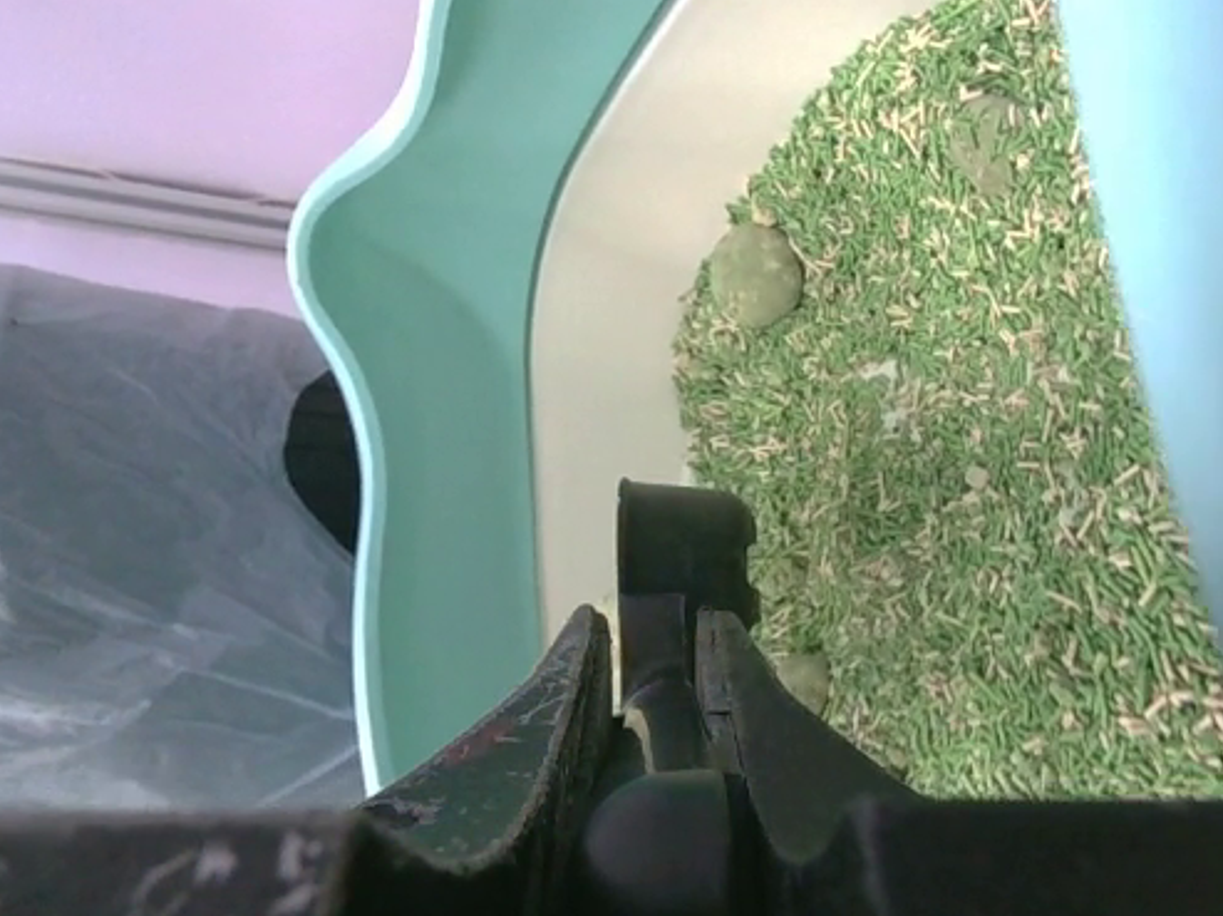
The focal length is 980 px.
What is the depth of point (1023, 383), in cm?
26.6
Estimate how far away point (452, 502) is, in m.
0.320
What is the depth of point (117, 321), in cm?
33.4
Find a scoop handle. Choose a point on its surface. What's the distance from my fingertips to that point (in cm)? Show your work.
Where the fingertips would meet: pixel (667, 627), depth ≈ 14.9 cm
Scoop handle: pixel (685, 574), depth ≈ 18.4 cm
Ahead = object depth − fingertip depth = 18.4 − 14.9 = 3.5 cm
Right of the fingertips ≈ 0.3 cm
Down from the fingertips ≈ -0.5 cm
Total distance = √(ahead² + right² + down²) = √(3.5² + 0.3² + (-0.5)²) = 3.5 cm
